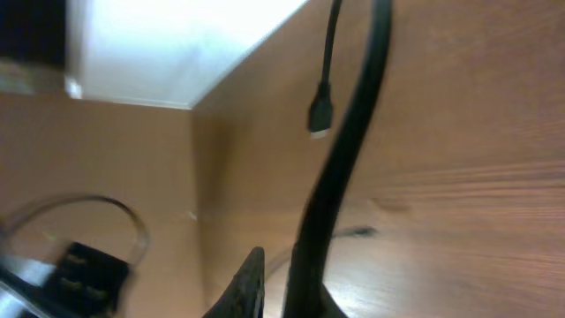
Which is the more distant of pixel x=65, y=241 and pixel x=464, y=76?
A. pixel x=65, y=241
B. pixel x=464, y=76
A.
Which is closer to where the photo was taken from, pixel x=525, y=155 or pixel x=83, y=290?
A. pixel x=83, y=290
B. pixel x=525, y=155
A.
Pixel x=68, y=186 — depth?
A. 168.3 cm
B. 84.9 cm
B.
